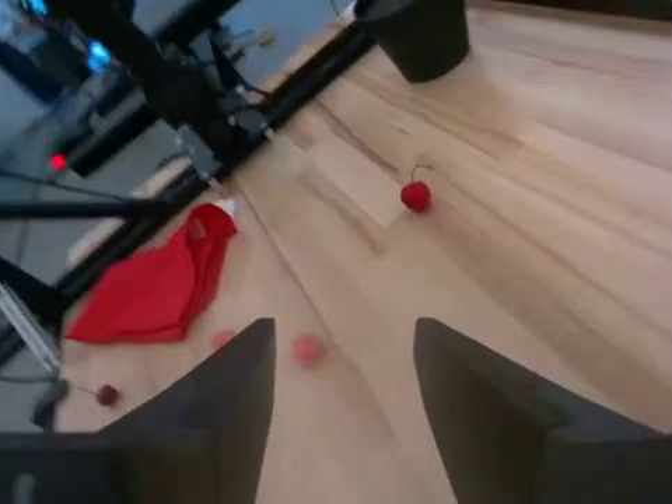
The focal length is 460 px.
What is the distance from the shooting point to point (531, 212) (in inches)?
14.13

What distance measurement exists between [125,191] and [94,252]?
0.20 m

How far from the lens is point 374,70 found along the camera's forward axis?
0.62 meters

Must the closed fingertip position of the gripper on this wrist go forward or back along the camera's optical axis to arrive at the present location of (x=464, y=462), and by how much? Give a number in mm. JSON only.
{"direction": "back", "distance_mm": 27}

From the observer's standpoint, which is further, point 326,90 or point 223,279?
point 326,90

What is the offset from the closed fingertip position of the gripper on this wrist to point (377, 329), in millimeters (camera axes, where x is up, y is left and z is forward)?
(-42, -28, 255)

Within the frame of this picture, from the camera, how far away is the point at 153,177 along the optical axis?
0.79 m

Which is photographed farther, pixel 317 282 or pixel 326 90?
pixel 326 90

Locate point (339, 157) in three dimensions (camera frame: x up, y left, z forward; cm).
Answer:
(11.0, -0.3, 53.5)

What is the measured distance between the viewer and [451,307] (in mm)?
343

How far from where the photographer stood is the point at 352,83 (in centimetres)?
62.7

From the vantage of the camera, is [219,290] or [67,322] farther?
[67,322]

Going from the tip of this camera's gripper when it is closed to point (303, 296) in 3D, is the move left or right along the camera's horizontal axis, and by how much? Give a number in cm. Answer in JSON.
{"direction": "left", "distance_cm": 3.6}

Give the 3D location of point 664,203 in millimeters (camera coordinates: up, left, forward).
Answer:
(32, -217, 311)

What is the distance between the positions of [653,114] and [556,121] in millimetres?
68

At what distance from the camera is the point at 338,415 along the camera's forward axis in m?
0.34

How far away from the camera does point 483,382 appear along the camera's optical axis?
0.07 meters

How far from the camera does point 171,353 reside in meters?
0.48

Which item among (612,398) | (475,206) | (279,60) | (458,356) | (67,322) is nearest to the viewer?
(458,356)

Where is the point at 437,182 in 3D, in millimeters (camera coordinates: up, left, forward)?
(64, -94, 429)

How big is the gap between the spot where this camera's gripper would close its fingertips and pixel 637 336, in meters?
0.24

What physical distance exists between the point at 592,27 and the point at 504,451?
0.50 m

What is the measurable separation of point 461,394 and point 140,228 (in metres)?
0.65

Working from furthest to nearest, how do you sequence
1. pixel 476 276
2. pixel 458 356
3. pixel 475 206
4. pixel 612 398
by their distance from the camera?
pixel 475 206
pixel 476 276
pixel 612 398
pixel 458 356

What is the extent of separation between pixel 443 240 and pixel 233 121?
39.0 centimetres

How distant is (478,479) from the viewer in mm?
78

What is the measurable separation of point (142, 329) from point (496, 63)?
1.594 feet
